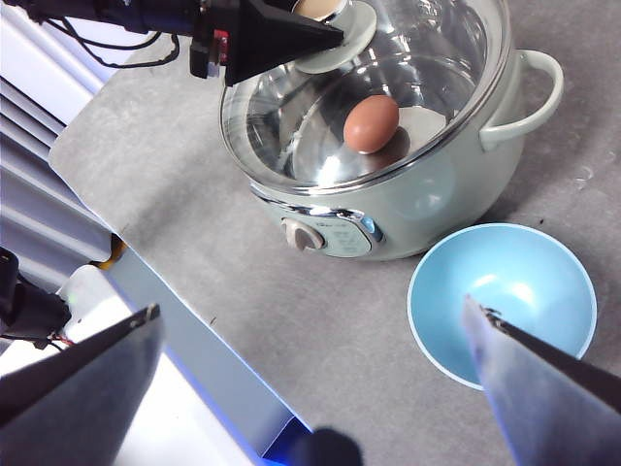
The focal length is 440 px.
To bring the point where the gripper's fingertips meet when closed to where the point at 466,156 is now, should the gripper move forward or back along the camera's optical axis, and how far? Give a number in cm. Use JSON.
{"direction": "forward", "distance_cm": 16.6}

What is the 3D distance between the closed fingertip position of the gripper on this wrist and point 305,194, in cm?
18.8

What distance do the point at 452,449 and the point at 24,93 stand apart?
146.7 cm

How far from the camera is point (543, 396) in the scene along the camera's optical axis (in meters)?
0.097

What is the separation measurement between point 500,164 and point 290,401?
26.5cm

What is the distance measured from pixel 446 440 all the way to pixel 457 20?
0.323m

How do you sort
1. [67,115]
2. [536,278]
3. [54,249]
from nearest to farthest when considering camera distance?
[536,278]
[67,115]
[54,249]

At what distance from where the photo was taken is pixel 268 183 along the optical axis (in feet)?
1.091

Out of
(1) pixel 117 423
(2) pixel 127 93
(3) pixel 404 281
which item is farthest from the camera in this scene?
(2) pixel 127 93

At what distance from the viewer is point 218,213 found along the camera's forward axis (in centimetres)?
53.7

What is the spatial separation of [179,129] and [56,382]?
0.616 metres

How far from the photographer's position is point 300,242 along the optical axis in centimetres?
35.4

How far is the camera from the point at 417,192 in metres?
0.306

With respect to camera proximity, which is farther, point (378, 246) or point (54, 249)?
point (54, 249)

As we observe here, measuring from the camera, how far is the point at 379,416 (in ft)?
1.161

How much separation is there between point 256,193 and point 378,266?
0.453 feet

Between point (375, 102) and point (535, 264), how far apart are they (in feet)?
0.616

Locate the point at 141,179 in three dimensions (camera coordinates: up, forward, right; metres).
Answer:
(0.076, 0.634, -0.256)

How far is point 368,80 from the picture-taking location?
0.438 meters

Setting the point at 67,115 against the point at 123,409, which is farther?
the point at 67,115

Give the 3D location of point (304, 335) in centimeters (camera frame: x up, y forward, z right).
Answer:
(-9.9, 41.5, -1.3)

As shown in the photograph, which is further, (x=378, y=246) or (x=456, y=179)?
(x=378, y=246)

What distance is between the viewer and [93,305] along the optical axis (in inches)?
21.92

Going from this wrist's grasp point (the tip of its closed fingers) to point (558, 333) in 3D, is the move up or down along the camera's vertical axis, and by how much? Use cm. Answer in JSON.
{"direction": "down", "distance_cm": 4.6}

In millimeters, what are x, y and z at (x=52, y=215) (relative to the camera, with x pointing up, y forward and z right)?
(57, 1521, -917)

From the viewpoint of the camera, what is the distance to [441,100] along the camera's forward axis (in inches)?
16.31

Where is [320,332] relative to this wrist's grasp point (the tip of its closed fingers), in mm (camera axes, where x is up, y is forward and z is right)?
(-69, 275, 2)
